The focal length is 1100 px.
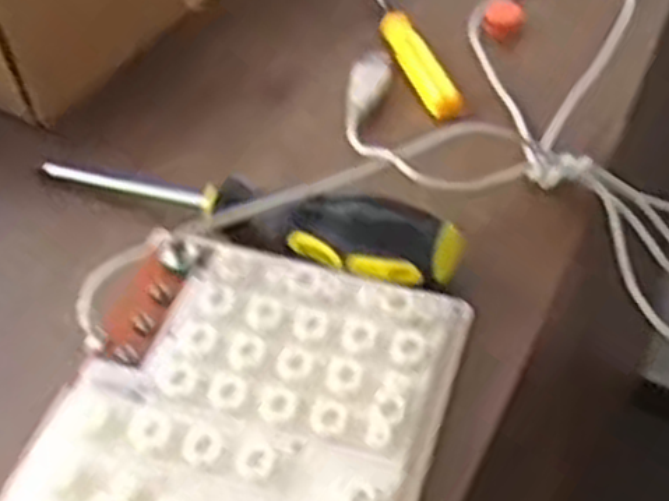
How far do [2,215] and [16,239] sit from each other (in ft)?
0.046

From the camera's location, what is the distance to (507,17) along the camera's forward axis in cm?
55.9

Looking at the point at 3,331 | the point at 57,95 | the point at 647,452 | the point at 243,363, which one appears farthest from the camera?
the point at 647,452

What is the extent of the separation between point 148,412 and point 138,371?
20 millimetres

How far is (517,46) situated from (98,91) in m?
0.211

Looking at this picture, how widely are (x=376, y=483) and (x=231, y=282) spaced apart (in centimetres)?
10.4

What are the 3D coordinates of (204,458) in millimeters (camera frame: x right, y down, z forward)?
(-44, 71, 383)

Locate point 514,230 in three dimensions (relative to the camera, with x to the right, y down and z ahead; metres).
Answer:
(0.078, -0.009, 0.474)

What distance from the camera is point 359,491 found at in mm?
374

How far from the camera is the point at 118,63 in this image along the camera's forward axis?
560 millimetres

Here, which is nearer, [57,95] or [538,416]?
[57,95]

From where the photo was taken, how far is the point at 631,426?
1.229 m

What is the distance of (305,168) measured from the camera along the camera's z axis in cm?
51.5

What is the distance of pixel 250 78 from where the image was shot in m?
0.557

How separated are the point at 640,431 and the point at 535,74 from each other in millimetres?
784

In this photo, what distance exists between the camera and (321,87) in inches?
21.68

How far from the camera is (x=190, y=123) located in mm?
538

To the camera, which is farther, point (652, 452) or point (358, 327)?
point (652, 452)

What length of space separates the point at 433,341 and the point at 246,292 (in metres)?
0.075

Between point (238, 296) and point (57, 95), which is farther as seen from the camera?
point (57, 95)

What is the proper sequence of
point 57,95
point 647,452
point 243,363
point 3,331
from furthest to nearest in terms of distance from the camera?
point 647,452 → point 57,95 → point 3,331 → point 243,363

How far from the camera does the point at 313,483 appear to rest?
0.374 metres

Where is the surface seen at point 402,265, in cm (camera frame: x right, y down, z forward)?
(2.7, 0.6, 43.8)
